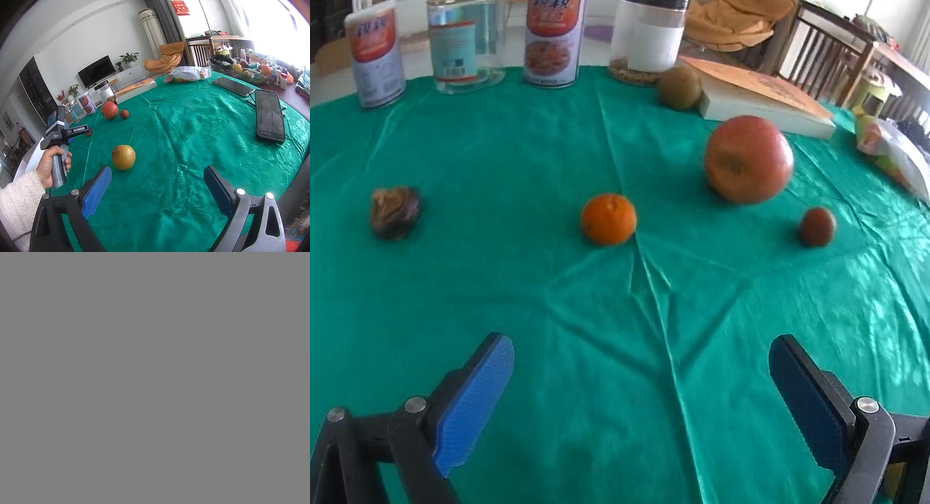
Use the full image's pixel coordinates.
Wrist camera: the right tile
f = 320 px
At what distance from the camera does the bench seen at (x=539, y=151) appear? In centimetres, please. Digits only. 24.2
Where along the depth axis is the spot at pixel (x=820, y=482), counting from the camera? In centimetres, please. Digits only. 11.7
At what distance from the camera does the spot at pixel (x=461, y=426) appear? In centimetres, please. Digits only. 7.0
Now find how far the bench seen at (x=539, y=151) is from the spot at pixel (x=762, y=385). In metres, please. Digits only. 0.227
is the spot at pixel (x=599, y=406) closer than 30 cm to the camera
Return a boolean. True
